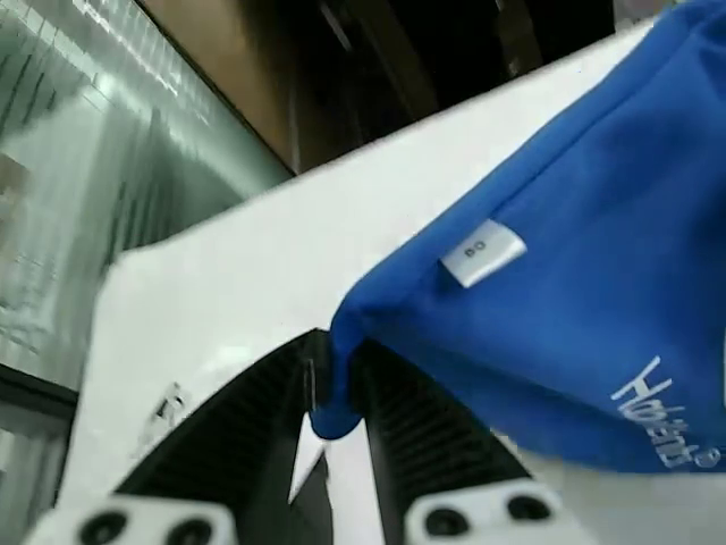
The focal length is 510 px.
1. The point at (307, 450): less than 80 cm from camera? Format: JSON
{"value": true}
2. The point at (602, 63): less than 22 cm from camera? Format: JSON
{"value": false}
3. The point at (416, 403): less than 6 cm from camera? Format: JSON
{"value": false}
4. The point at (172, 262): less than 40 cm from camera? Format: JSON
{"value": false}
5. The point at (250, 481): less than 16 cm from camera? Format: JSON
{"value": true}
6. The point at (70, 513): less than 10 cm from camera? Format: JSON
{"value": true}
